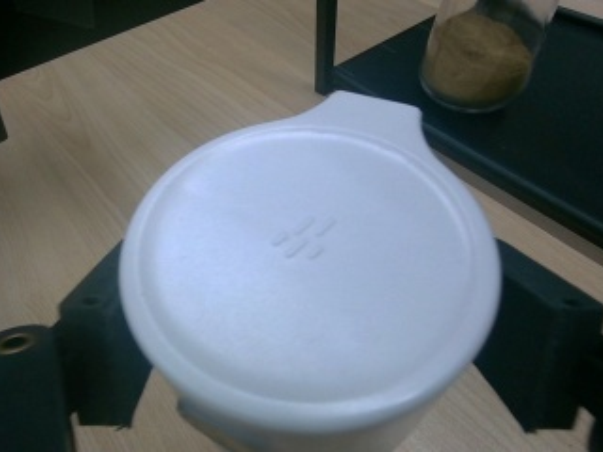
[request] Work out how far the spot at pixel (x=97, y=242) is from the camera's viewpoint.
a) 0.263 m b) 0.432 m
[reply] a
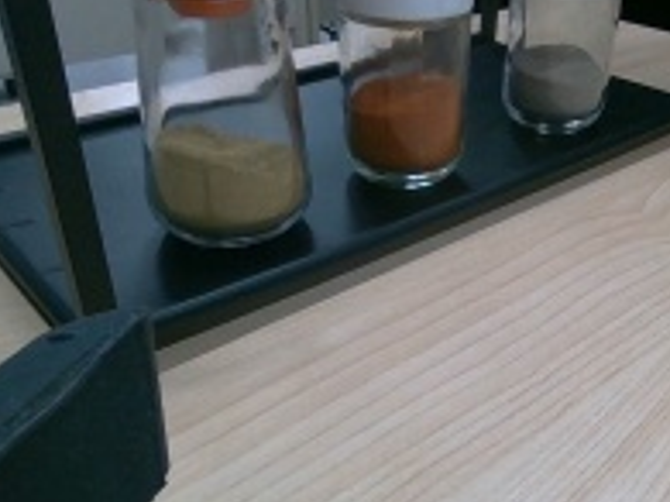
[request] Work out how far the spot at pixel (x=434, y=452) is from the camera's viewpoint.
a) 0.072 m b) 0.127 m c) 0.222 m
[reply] c
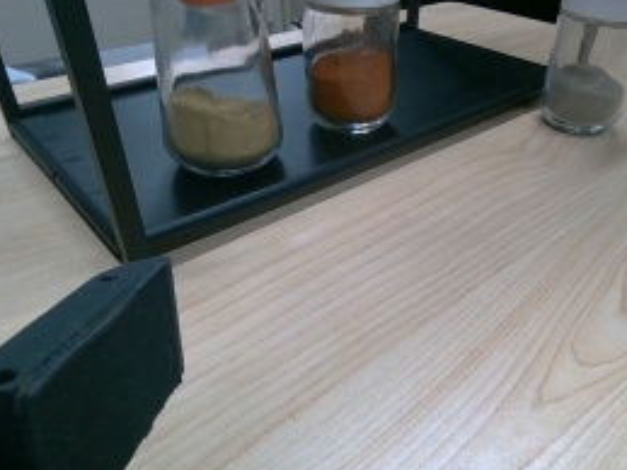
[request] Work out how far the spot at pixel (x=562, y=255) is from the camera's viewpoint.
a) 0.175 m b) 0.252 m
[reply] b
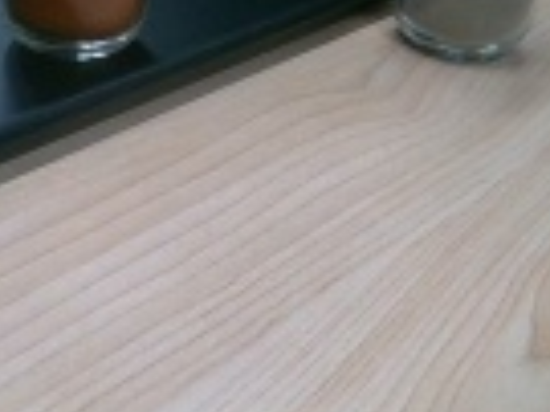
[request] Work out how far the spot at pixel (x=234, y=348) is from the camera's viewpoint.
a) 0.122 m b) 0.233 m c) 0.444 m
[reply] b
